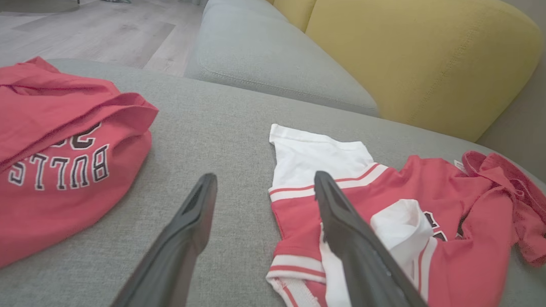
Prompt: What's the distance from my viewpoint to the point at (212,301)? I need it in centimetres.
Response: About 15.8 centimetres from the camera.

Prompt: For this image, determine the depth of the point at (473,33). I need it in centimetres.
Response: About 59.8 centimetres from the camera.

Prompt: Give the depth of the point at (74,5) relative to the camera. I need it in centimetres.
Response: About 175.3 centimetres from the camera.

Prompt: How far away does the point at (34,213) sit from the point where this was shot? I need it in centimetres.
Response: It's about 14.5 centimetres away.

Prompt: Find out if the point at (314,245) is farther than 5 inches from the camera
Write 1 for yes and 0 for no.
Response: 1

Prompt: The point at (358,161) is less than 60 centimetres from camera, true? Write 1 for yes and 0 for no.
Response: 1

